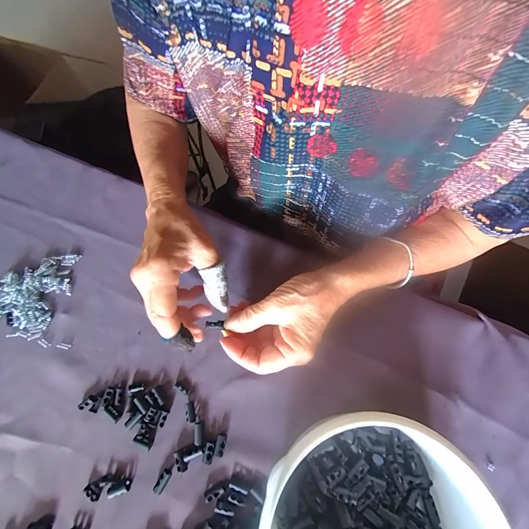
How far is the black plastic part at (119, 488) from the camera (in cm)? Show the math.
Opposite edges: (106, 494), (132, 480)
Real size: about 2.7 cm
Size in pixels = sqrt((132 - 106)^2 + (494 - 480)^2) = 30 px
Focal length: about 270 px
Distance = focal length * real size / size in pixels = 270 * 2.7 / 30 = 24.3 cm
